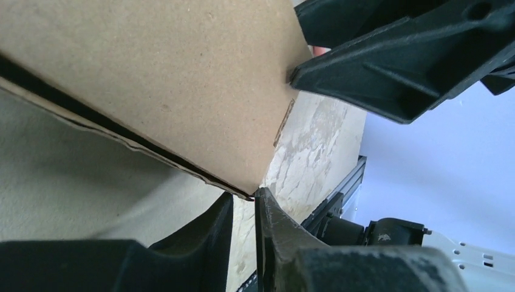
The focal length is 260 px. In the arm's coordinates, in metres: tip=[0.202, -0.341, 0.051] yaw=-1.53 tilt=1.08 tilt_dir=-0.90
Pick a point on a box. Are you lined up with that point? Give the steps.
Box: pixel (158, 72)
Going straight down, the gripper lands at: (194, 174)
Gap right in the image ~ -0.060 m
Gap up in the image ~ 0.066 m
Image right, in the arm's axes = (cos(yaw), sin(yaw)) = (cos(-1.53), sin(-1.53)) = (0.041, -0.999)
Image up, in the arm's axes = (-sin(yaw), cos(yaw)) = (0.999, 0.041)
Move = gap right * image right + gap up * image up = -0.060 * (0.041, -0.999) + 0.066 * (0.999, 0.041) = (0.063, 0.063) m
New position = tip + move = (0.202, -0.341) + (0.063, 0.063) = (0.265, -0.278) m
Length of the move = sqrt(0.063**2 + 0.063**2) = 0.089 m
Lined up (within 0.02 m)? 0.089 >= 0.02, so no
